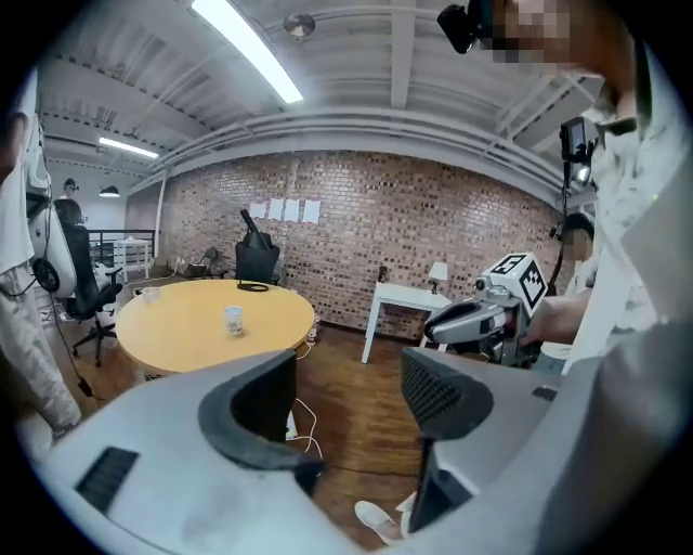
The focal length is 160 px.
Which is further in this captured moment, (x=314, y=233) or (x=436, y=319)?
(x=314, y=233)

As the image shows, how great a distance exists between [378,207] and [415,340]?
1.810 meters

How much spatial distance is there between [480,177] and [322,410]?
2.984 metres

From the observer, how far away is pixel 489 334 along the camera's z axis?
0.561 ft

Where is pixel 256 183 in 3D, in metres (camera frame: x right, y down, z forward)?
(-1.348, -1.345, 2.068)

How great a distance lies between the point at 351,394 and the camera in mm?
1156

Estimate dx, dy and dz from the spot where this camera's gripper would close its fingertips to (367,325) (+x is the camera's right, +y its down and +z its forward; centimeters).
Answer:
(27.2, 64.0, 199.7)

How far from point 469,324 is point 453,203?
6.956 feet

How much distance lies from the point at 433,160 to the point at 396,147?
483 mm

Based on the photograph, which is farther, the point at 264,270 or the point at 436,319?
the point at 264,270

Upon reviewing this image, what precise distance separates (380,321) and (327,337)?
715mm

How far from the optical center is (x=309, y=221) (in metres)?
2.031

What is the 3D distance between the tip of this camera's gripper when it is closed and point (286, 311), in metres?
0.775

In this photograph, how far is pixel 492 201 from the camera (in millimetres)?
1586

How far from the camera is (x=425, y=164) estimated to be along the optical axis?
1681mm

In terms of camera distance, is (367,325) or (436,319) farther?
(367,325)

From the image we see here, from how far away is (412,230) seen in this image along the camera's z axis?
184.6 centimetres

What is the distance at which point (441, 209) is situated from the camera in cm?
174.4

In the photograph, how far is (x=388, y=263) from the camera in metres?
1.955

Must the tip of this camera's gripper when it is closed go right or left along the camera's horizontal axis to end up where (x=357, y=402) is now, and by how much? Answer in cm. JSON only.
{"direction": "right", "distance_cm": 7.9}

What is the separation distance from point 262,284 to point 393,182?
5.935 ft

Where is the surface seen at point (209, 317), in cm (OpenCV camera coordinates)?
(-59.0, 18.6, 56.9)

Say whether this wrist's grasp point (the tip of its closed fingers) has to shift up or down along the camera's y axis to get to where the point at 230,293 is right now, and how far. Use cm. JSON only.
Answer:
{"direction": "down", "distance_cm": 6.5}

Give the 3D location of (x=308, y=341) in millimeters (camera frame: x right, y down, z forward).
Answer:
(-439, 777, 1751)

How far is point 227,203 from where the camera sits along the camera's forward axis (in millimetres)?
2195
